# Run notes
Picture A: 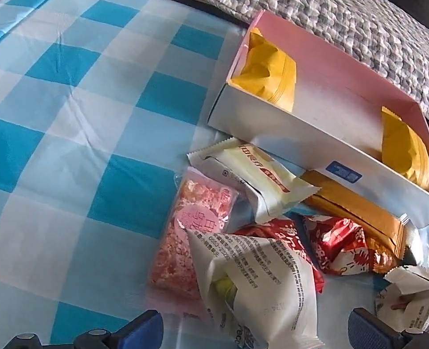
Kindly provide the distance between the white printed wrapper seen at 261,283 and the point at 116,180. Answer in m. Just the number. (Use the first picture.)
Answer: 0.131
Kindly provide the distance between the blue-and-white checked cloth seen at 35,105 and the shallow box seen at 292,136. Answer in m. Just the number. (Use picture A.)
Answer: 0.211
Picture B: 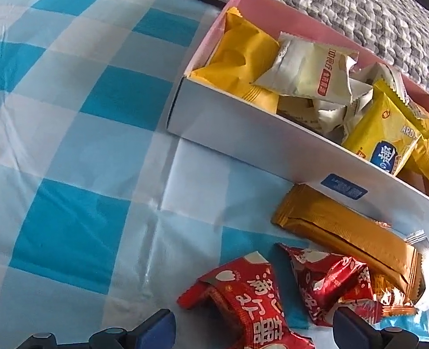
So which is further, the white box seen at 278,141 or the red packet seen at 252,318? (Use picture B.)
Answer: white box
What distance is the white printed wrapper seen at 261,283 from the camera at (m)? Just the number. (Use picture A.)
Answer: 0.135
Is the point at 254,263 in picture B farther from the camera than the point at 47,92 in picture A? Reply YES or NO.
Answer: NO
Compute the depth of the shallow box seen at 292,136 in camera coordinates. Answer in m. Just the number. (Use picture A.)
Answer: 0.266
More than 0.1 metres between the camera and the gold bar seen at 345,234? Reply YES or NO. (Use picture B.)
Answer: YES
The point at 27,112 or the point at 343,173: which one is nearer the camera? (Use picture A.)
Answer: point at 27,112
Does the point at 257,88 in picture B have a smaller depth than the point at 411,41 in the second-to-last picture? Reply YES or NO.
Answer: YES
